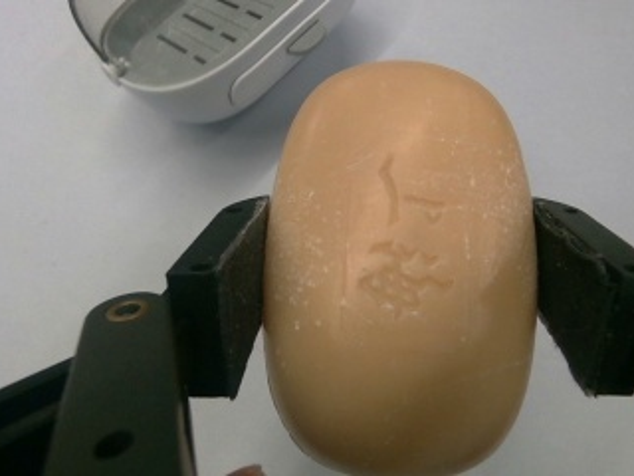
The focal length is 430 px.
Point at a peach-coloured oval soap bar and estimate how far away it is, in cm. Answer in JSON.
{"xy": [401, 316], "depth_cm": 7.5}
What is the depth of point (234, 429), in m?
0.175
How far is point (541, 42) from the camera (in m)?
0.233
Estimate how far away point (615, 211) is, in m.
0.203
